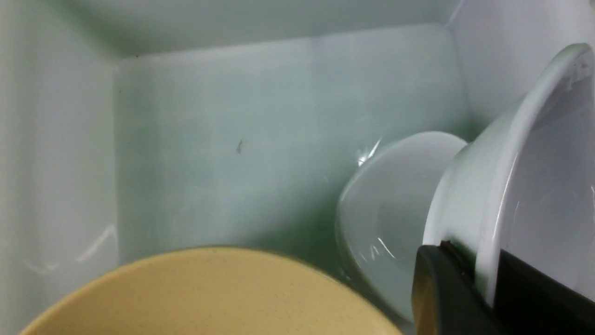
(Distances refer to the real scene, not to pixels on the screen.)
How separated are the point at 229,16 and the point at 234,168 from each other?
134 mm

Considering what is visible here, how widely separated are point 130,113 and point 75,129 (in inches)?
2.53

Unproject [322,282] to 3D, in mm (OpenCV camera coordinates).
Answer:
(10, 50, 191)

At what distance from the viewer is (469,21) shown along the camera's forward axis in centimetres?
36.8

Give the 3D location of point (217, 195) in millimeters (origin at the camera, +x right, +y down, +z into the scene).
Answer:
(-74, 21, 379)

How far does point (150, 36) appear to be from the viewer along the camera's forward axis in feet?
1.26

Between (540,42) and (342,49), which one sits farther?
(342,49)

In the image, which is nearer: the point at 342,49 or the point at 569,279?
the point at 569,279

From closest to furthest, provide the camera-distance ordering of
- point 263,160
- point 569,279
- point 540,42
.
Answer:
point 569,279 < point 540,42 < point 263,160

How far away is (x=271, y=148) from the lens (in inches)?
15.34

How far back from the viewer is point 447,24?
1.337 feet

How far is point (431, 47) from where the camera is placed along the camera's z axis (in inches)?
16.08

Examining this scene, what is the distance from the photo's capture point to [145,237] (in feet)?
1.22

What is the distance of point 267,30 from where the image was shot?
15.55 inches

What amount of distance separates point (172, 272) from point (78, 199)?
0.19 metres

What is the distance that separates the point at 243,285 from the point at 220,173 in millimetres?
200

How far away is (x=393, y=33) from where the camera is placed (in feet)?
1.35

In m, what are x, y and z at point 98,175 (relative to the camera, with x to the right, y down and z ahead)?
(-0.172, 0.002, 0.362)

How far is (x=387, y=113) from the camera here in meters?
0.39

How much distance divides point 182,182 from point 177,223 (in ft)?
0.12

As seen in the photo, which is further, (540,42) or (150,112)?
(150,112)

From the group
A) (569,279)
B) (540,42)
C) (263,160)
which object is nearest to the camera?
(569,279)

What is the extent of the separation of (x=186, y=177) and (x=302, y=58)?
0.16 meters
